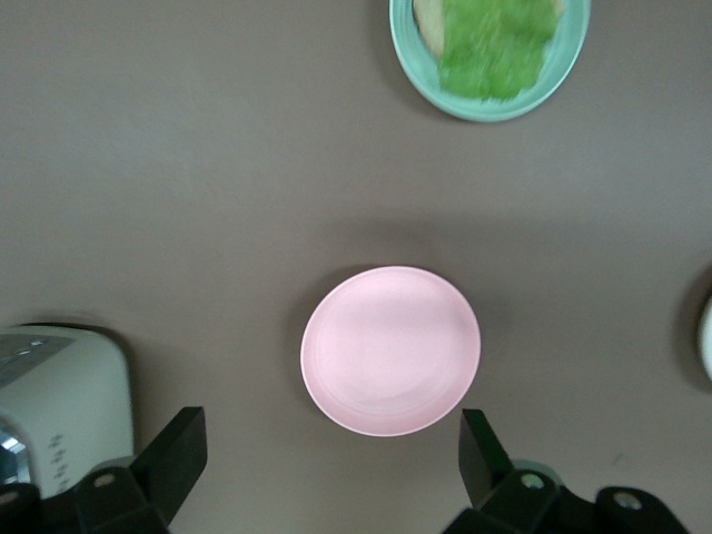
**How do the spot at pixel (x=656, y=371) and the spot at pixel (x=108, y=290) compare, which is closer to the camera?**
The spot at pixel (x=108, y=290).

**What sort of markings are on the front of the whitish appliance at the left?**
A column of small dark markings

**Is the spot at pixel (x=48, y=319) further away from the camera than the spot at pixel (x=654, y=379)? Answer yes or no.**
No.

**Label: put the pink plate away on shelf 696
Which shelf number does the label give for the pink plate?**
Shelf 696

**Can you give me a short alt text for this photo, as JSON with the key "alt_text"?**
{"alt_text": "Empty pink plate on a grey-brown surface between two black gripper fingers, with a teal dish of food above"}

**Looking at this photo, what's the depth of the pink plate seen at (x=389, y=349)?**
49.5 centimeters.

**So how far away from us is the spot at pixel (x=540, y=381) in this picture?**
52.6 centimeters.

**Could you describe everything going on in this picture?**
A plain pink plate sits empty on a grey-brown surface, with a teal dish holding something green and leafy on a pale piece of food near the top. A whitish appliance with a shiny dial is partly in view at the left, and a pale rounded object is cut off at the right edge. Two black gripper fingers reach in from the bottom.

